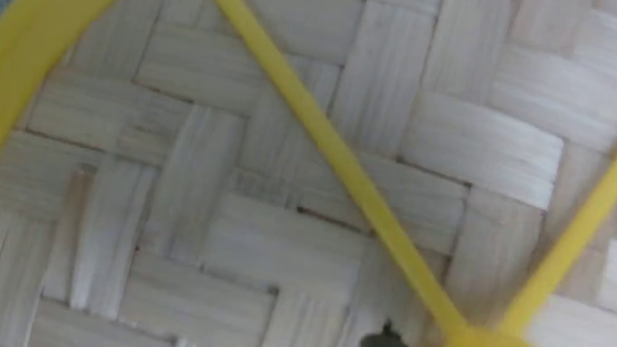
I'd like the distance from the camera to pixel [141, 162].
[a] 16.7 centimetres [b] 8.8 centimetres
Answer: a
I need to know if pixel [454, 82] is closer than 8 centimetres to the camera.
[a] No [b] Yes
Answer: a
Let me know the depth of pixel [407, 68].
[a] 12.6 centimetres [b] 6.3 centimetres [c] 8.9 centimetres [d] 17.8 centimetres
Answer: d
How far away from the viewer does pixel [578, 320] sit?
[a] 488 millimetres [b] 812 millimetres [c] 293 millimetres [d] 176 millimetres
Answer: d
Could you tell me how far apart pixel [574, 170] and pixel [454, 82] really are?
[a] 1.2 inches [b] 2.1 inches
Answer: a
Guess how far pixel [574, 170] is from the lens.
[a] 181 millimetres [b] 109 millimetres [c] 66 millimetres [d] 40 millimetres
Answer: a
